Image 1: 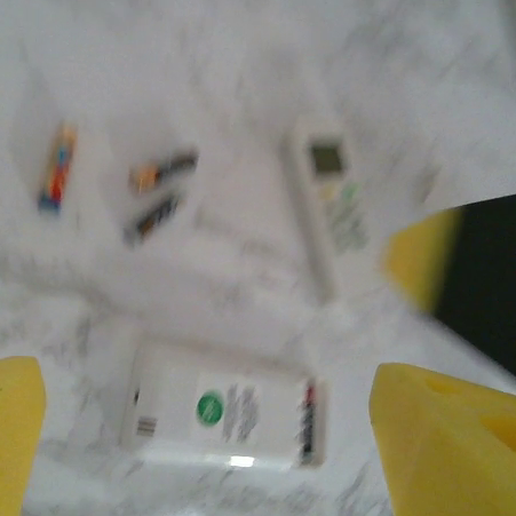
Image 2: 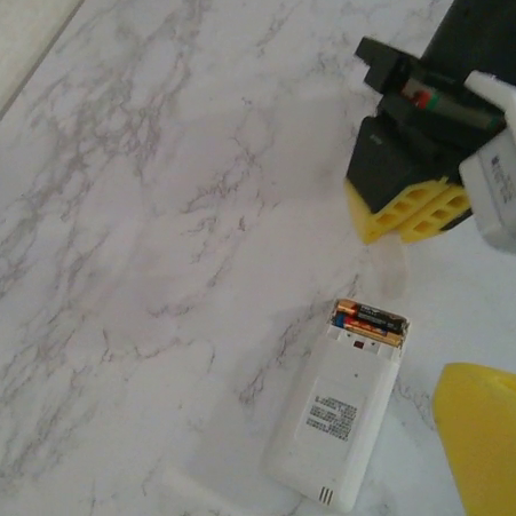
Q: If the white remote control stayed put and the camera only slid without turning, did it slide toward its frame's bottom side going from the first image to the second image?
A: no
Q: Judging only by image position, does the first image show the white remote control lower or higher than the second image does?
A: higher
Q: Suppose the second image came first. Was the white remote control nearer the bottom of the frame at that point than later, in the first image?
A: yes
